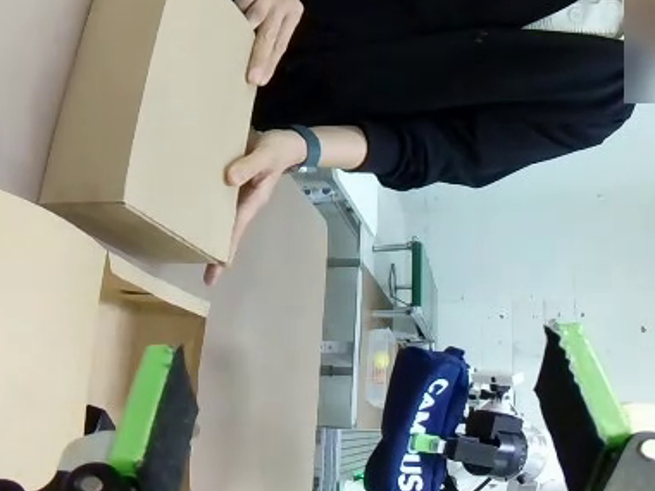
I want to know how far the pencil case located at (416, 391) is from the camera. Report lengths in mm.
about 724 millimeters
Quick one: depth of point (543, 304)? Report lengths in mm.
about 3653 millimeters
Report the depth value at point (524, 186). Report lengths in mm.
about 3882 millimeters
